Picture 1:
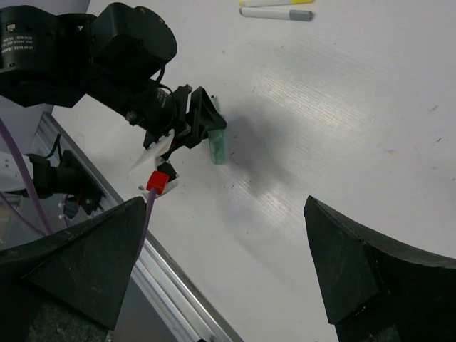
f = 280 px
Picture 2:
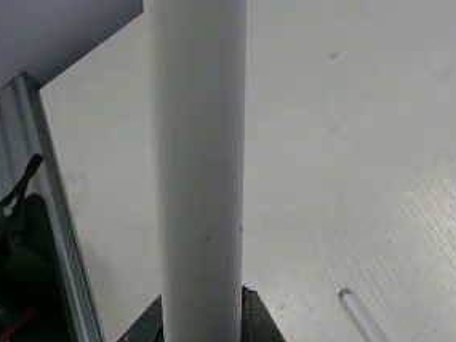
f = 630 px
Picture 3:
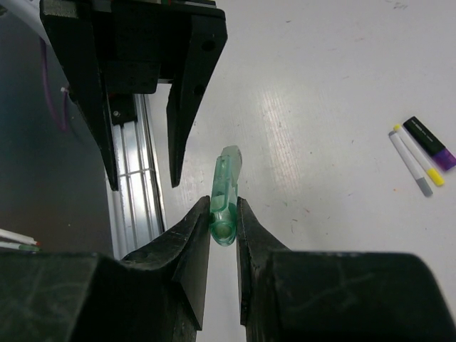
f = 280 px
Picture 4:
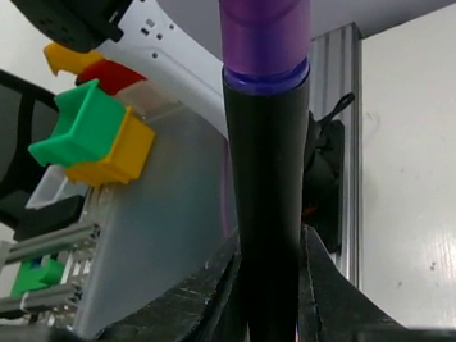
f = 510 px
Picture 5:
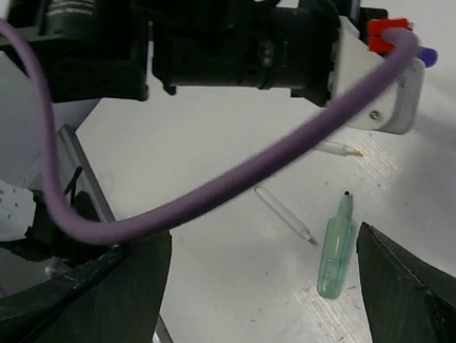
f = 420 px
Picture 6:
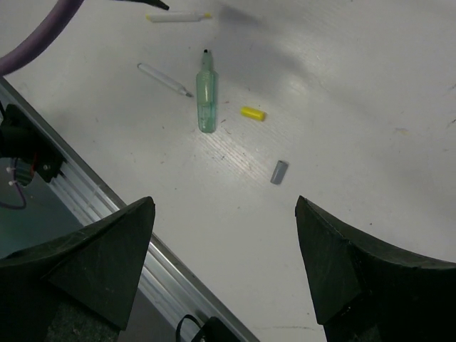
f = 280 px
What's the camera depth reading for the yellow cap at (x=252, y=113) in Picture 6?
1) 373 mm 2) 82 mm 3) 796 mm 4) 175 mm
1
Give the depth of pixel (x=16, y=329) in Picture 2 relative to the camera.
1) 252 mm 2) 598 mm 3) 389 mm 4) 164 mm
2
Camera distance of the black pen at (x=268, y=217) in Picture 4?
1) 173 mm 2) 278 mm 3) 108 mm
3
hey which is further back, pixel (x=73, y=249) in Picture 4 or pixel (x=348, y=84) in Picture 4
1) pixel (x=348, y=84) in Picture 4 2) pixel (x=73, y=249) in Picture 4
2
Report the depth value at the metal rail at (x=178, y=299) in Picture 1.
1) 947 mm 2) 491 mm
2
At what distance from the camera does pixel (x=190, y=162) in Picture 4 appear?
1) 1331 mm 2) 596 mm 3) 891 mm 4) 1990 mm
3
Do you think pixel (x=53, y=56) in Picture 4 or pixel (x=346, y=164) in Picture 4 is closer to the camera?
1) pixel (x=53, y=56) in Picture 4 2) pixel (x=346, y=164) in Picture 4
2
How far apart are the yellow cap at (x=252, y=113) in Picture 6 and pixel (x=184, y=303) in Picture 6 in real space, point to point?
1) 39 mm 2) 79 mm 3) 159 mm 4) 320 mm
4
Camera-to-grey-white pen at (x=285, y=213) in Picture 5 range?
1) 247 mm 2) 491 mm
2
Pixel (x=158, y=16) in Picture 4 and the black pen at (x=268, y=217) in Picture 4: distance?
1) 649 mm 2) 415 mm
2
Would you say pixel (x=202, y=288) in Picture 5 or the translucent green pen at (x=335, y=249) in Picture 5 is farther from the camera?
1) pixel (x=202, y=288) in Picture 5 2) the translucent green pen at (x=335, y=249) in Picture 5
1
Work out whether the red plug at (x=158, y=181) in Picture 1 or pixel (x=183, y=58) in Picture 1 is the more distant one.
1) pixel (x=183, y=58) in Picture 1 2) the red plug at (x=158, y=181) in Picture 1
1
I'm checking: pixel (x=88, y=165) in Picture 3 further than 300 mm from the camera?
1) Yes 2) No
1
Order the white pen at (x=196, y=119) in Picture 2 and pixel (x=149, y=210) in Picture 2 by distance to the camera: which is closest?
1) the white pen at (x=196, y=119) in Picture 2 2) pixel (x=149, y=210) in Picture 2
1
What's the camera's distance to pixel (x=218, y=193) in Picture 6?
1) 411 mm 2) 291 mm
1
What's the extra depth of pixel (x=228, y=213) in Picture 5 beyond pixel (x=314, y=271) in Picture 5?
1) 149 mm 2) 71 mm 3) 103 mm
3
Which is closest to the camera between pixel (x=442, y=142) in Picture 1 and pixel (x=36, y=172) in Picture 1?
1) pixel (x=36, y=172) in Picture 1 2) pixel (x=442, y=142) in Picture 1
2
